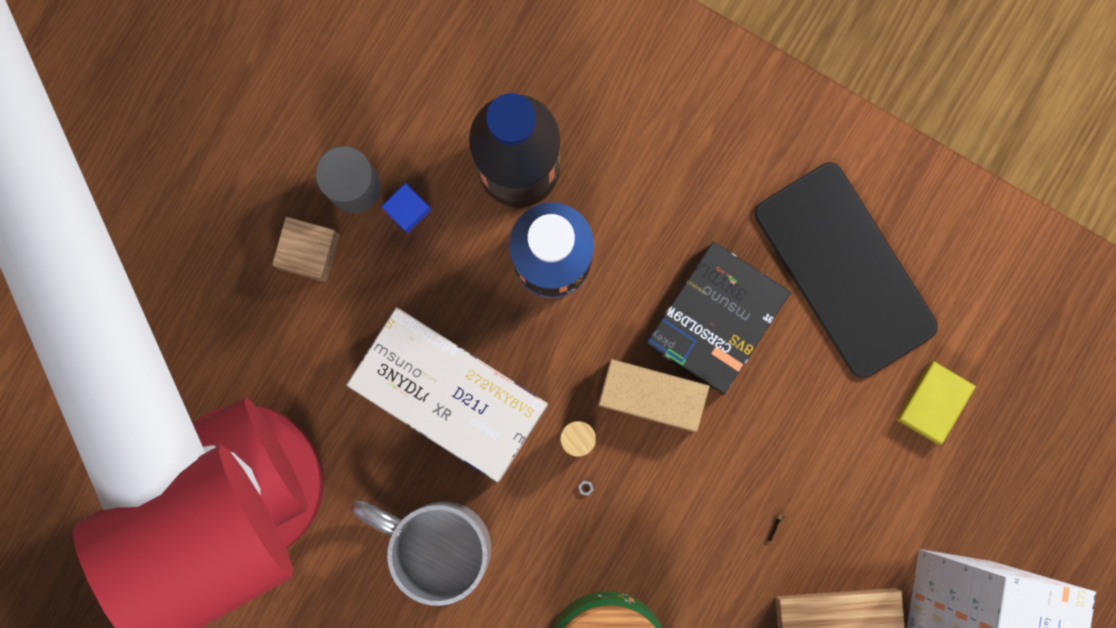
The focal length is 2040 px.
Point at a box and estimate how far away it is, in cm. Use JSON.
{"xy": [447, 394], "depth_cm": 139.9}
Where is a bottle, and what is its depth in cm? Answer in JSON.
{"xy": [552, 249], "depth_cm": 131.9}
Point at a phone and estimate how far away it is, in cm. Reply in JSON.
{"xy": [846, 270], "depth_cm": 147.2}
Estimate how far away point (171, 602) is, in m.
1.10
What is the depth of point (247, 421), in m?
1.30
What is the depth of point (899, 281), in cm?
147.2
